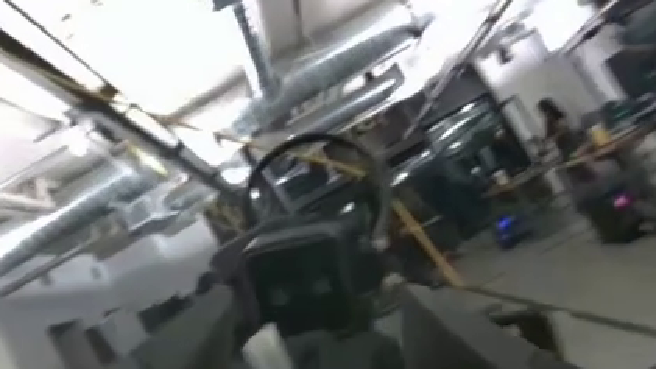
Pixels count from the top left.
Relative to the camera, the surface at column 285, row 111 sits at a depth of 15.9 ft.
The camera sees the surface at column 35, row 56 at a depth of 5.5 ft.
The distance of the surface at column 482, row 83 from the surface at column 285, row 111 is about 7.3 ft.
